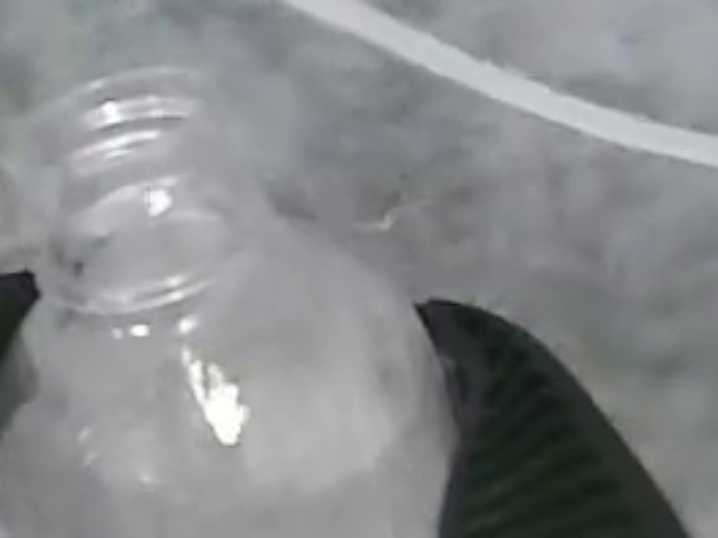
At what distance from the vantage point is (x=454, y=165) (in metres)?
0.140

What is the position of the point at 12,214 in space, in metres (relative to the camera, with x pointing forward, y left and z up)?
(0.144, 0.041, 0.006)

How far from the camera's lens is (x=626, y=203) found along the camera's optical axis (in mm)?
143

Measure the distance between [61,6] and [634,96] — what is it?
0.063 m

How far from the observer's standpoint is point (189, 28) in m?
0.132

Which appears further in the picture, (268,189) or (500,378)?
(268,189)

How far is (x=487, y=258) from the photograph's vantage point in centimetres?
14.7

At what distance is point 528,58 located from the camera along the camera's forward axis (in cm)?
13.3

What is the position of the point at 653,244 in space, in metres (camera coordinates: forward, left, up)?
(0.146, -0.034, 0.003)

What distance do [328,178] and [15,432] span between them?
0.146ft

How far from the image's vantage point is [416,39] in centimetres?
13.2

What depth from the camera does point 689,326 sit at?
0.499 feet

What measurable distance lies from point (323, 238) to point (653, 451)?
2.06 inches

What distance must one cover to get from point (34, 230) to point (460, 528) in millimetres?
68

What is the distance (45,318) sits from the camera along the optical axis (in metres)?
0.127

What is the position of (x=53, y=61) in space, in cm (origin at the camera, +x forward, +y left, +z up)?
(13.4, 3.4, 2.3)

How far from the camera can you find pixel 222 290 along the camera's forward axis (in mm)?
128

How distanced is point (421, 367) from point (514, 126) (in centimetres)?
2.9
